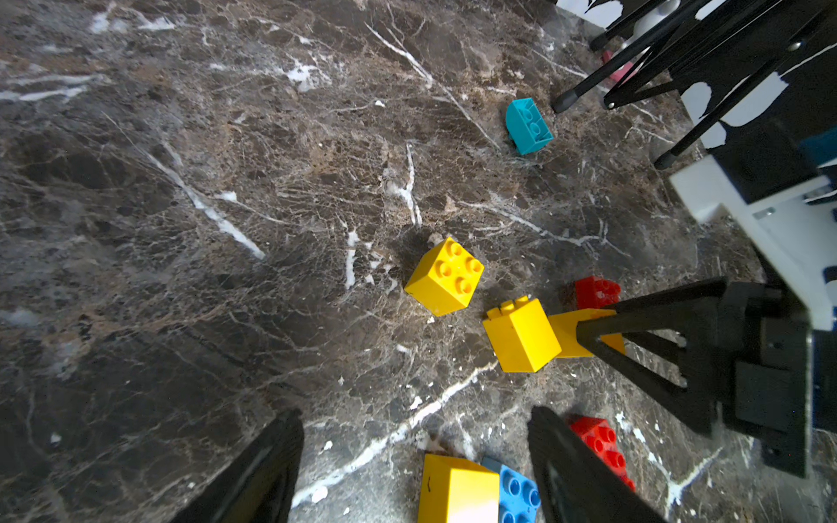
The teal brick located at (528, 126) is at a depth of 299 mm.
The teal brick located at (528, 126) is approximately 41 mm in width.
